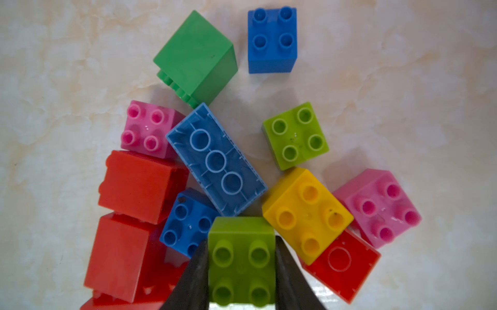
Setting something down next to the green brick at pixel [195, 60] but not between the yellow brick at pixel [304, 212] and the green brick at pixel [195, 60], which side of the green brick at pixel [195, 60] should it go, left or right?
left

If we keep only the pixel columns to the left of the green brick at pixel [195, 60]'s center, is the yellow brick at pixel [304, 212]'s center kept?
no

